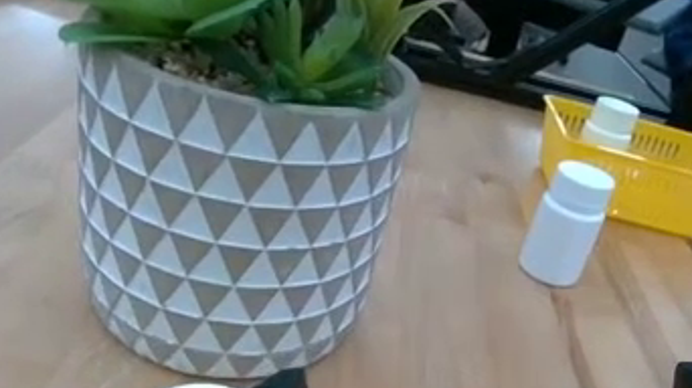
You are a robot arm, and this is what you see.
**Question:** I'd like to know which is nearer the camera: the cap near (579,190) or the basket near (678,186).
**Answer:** cap

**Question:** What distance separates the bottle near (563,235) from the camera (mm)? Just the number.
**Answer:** 395

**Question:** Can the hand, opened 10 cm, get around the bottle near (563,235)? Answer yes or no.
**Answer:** Yes

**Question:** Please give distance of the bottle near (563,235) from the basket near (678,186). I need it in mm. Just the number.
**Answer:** 151

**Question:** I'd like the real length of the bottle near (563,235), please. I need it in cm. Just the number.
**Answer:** 7.6

